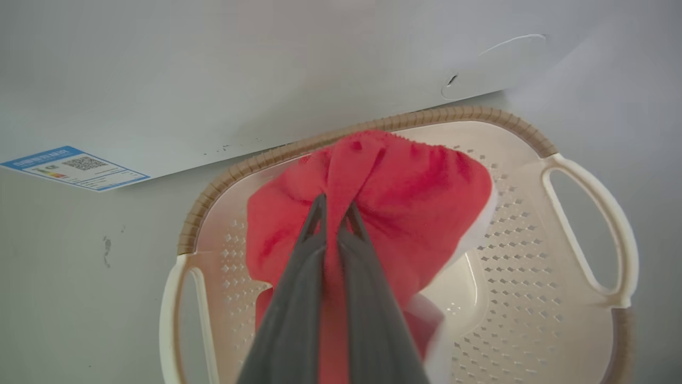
Tell me the distance from the viewpoint to the blue label seen at (75, 168). Reply in plain English.
The camera is 269mm from the blue label seen at (75, 168).
how far is it the red clothes seen at (415, 182) to the basket seen at (586, 213)
Reply in plain English.
Roughly 372mm.
Which is closer: the red clothes seen at (415, 182), the basket seen at (586, 213)? Reply in plain English.
The red clothes, by the look of it.
Is it point (513, 230) or point (48, 200) that's farther from the camera? Reply in plain English.
Point (48, 200) is the more distant one.
